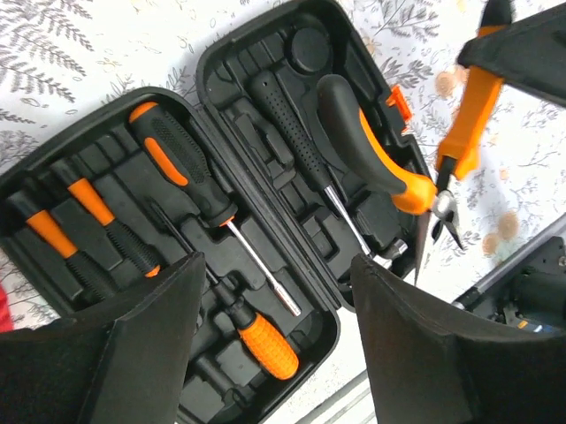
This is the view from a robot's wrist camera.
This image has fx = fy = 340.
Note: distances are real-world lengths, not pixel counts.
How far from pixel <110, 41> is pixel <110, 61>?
14 millimeters.
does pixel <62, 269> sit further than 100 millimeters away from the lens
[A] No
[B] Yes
B
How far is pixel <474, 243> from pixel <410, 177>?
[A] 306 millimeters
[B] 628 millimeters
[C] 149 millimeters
A
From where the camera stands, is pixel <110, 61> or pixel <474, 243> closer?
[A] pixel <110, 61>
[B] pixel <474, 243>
A
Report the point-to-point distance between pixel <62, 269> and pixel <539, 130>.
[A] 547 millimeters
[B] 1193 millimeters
A
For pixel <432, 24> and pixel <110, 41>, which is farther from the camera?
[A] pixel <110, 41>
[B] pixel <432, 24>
B
